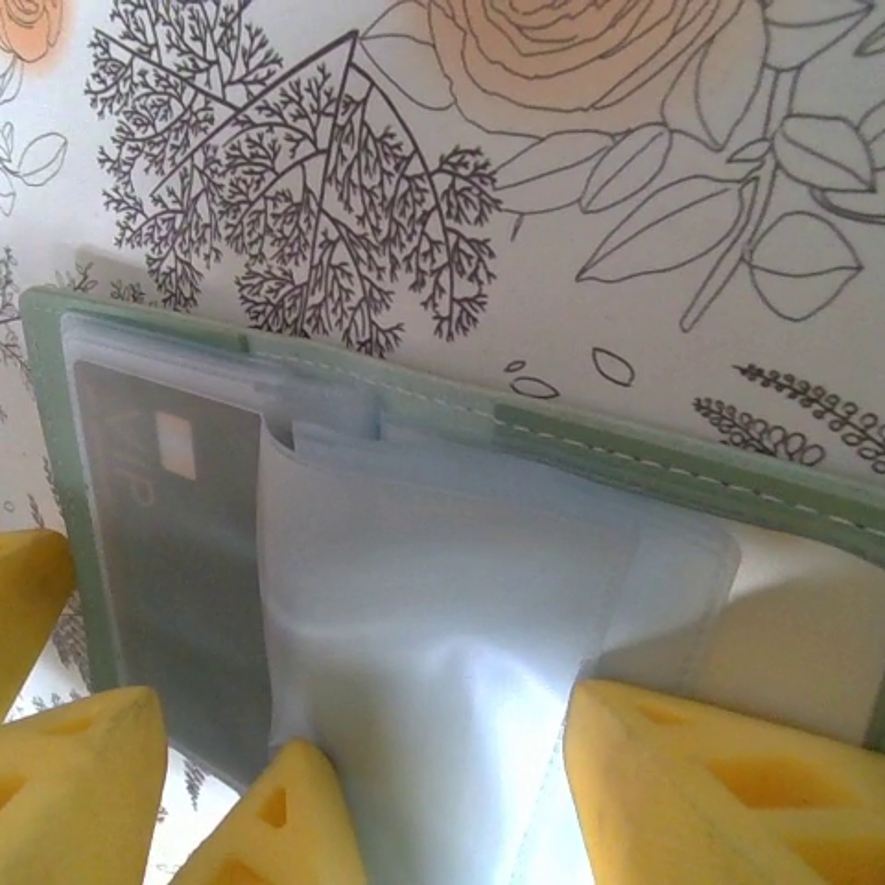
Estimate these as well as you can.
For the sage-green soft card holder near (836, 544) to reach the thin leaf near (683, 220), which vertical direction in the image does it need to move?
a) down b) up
b
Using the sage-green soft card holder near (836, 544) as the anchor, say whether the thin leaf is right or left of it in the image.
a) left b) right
a
